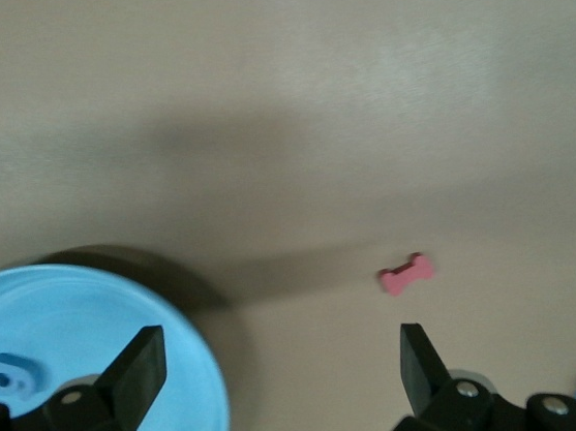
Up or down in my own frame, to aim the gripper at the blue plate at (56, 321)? Down
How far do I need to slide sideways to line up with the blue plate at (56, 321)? Left: 15.2 centimeters
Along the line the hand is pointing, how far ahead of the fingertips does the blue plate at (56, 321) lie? 8.9 centimeters
